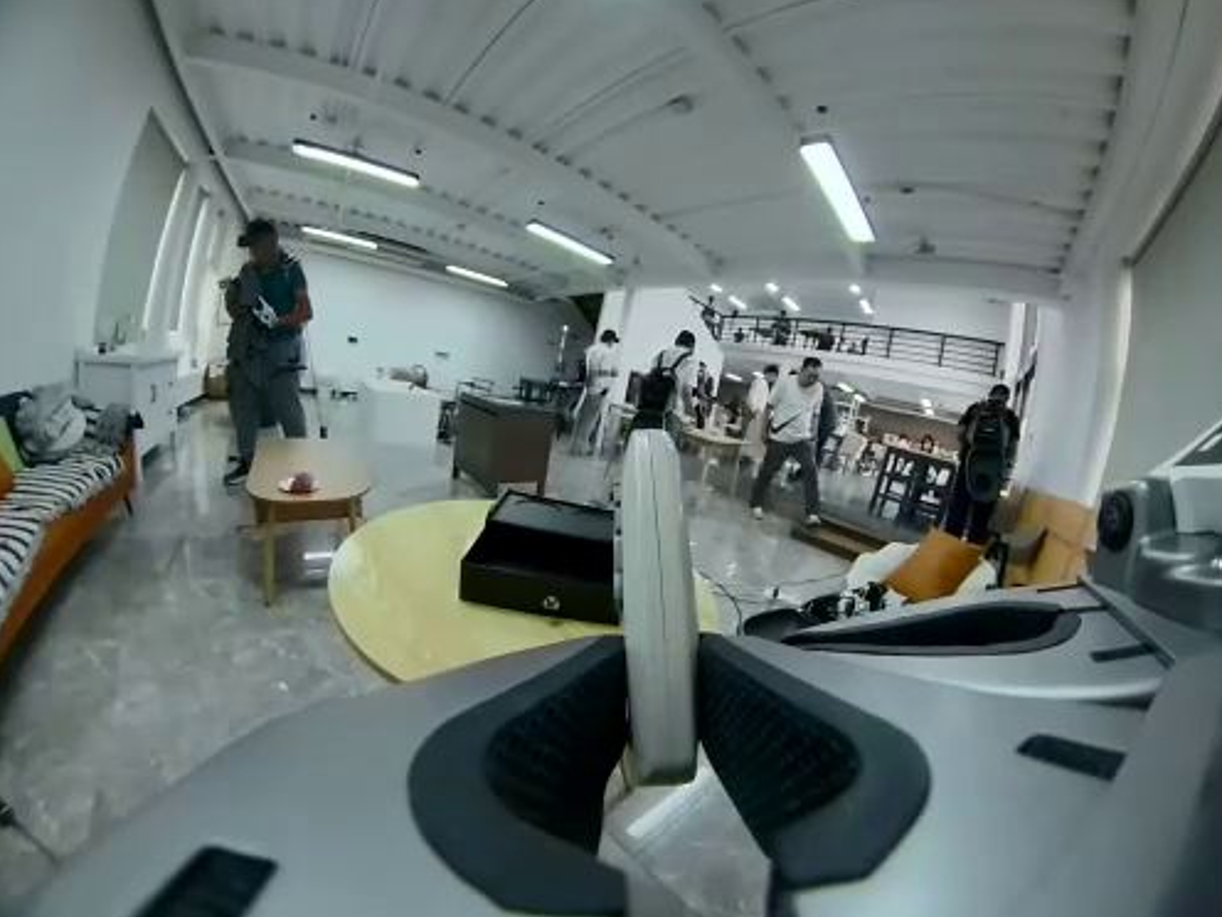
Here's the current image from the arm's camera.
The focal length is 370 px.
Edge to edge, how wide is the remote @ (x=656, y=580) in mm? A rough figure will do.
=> 21 mm
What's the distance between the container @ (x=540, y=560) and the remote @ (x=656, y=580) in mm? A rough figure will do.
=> 569 mm
